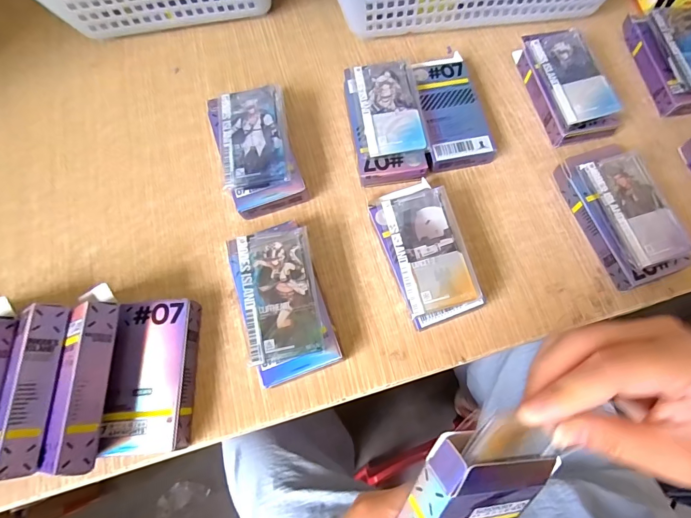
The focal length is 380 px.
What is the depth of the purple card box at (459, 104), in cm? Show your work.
Endpoints: (434, 60), (465, 167)
Physical size ≈ 10.9 cm
Size in the image = √((465 - 434)² + (167 - 60)²) = 111 px
Distance = focal length · physical size / size in the image = 380 · 10.9 / 111 = 37.3 cm
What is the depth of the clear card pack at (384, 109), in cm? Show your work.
Endpoints: (380, 63), (399, 154)
Physical size ≈ 8.6 cm
Size in the image = √((399 - 380)² + (154 - 63)²) = 93 px
Distance = focal length · physical size / size in the image = 380 · 8.6 / 93 = 35.1 cm
